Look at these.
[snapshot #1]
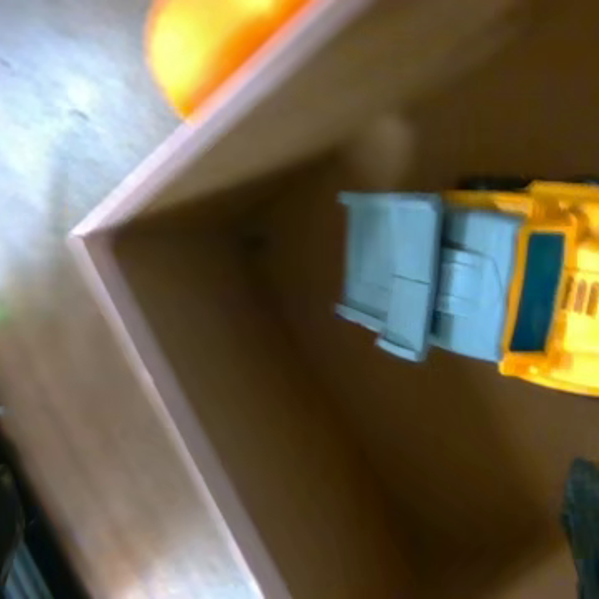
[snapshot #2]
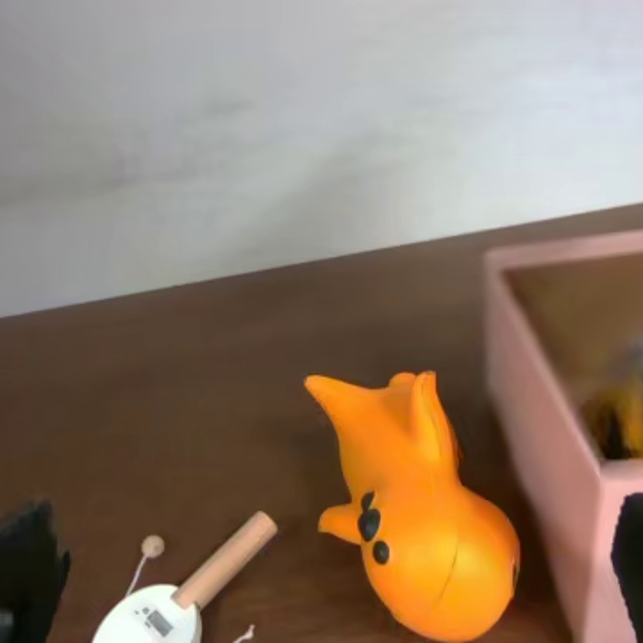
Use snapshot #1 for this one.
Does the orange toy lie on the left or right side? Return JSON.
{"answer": "left"}
